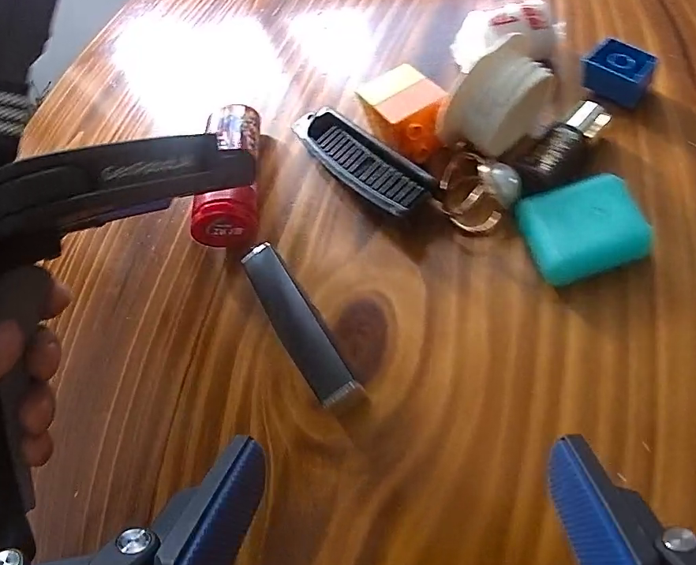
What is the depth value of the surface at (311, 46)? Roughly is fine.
Approx. 34 cm
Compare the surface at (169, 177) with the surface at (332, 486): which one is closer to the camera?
The surface at (169, 177)
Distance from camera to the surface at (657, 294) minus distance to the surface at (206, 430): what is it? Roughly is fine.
Approx. -4 cm
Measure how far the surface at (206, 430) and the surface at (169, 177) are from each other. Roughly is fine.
Approx. 12 cm
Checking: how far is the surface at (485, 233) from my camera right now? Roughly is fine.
Approx. 21 cm
